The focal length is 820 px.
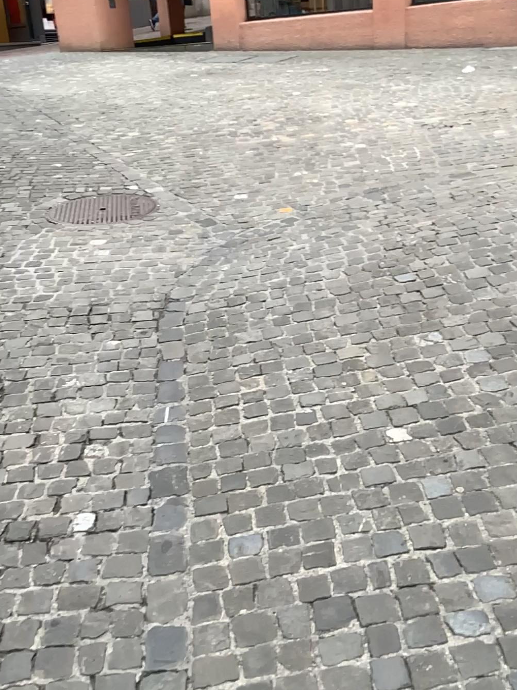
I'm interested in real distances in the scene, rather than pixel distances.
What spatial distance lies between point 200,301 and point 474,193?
1.82 meters

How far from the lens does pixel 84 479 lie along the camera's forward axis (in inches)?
105

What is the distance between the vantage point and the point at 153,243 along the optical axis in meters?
4.67

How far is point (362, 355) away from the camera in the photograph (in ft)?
10.5

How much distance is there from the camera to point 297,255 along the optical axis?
4.25 m

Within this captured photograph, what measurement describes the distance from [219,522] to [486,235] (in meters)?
2.31

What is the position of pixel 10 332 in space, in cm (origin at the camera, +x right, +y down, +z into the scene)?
(-111, -6, 374)

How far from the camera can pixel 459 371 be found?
9.76 ft

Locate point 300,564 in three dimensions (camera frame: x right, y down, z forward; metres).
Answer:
(0.11, 0.59, 2.21)

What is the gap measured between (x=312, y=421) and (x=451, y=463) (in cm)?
54

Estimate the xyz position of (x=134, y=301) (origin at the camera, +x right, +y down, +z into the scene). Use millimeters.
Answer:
(-593, -209, 3957)

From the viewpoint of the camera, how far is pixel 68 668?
1.98 m

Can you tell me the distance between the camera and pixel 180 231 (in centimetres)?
481

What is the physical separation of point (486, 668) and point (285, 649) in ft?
1.52

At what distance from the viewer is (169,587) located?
2192 mm

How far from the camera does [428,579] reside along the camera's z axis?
6.83 ft

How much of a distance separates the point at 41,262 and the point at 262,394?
6.54 ft
